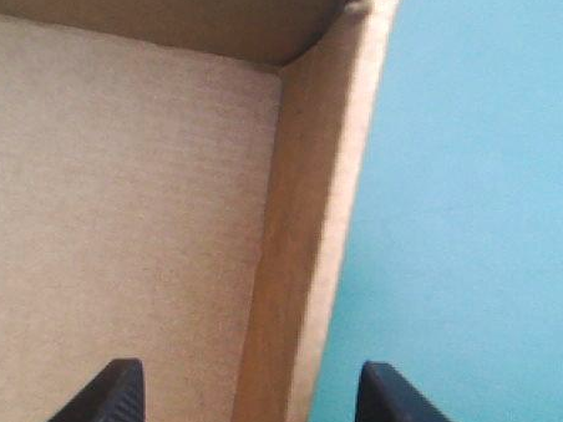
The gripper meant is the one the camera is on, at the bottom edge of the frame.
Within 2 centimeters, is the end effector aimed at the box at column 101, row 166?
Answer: No
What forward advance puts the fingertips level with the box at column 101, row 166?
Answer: 6.3 centimeters along the approach axis.
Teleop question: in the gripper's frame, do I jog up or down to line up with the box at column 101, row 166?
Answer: You'd move up.
